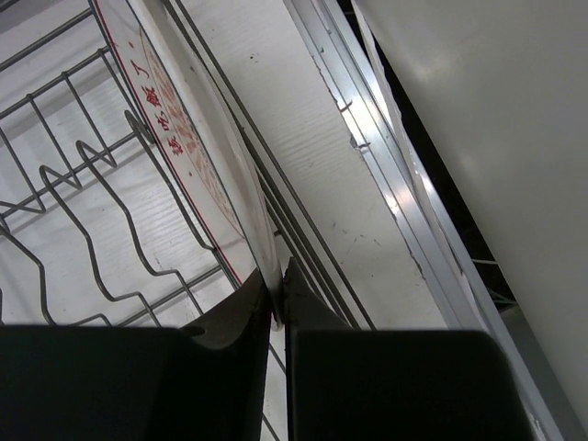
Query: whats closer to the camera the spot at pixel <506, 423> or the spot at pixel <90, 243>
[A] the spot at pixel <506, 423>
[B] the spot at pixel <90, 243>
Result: [A]
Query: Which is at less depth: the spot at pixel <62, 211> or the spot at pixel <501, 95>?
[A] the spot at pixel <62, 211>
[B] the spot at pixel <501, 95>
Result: [B]
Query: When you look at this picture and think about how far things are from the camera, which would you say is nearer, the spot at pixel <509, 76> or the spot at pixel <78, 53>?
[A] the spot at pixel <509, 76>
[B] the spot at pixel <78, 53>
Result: [A]
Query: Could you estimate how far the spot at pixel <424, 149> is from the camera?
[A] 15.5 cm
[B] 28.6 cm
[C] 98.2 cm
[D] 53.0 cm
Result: [B]
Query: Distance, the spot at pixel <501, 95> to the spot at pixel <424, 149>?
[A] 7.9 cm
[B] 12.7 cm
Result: [A]
